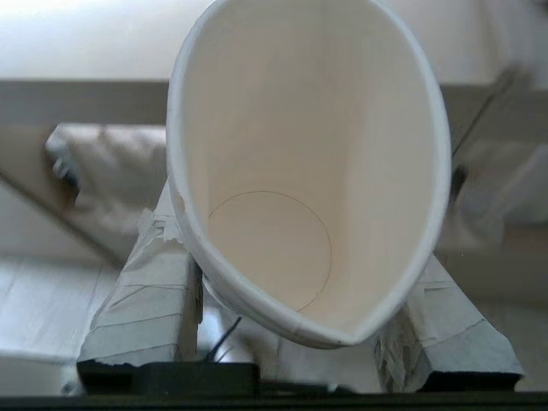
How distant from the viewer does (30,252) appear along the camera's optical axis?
122.6 centimetres

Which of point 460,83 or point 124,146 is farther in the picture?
point 124,146

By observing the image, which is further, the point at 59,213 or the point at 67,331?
the point at 67,331

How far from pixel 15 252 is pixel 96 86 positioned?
1117 millimetres

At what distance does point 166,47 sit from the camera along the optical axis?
0.451 m

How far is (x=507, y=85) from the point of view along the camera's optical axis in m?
0.391

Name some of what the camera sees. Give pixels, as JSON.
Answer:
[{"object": "white paper cup", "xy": [306, 142]}]

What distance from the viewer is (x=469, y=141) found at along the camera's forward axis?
49.1 centimetres

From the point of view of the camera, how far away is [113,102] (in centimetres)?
46.9

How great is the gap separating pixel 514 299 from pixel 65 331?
1.420 m

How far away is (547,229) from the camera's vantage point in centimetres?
84.6

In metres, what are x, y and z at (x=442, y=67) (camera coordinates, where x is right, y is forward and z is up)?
(0.177, 0.407, 0.147)

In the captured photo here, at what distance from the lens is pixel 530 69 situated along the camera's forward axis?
377mm

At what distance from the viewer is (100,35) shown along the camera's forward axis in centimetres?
47.2

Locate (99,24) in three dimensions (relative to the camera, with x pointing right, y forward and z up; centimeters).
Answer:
(-23.7, 48.2, 24.6)

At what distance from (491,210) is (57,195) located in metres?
0.996

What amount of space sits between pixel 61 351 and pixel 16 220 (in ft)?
1.700
